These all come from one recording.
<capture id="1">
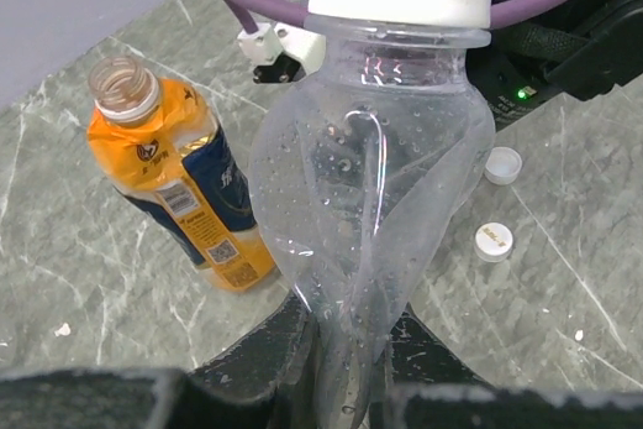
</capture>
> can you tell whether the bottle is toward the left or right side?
Left.
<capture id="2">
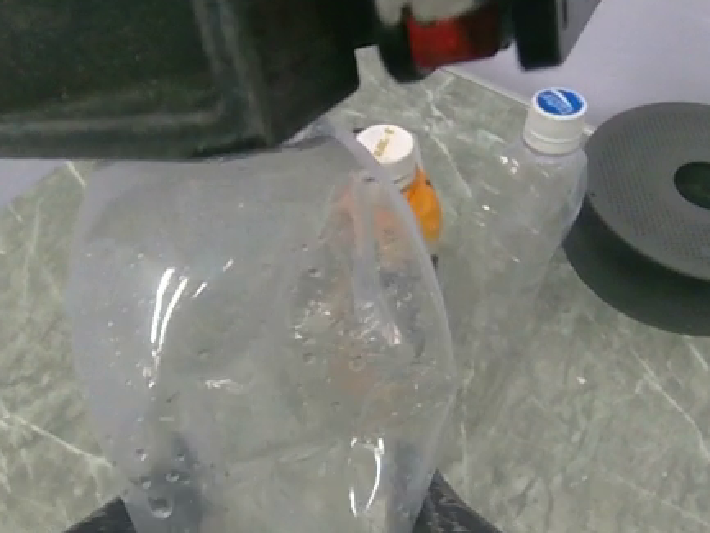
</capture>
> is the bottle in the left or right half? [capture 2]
Right.
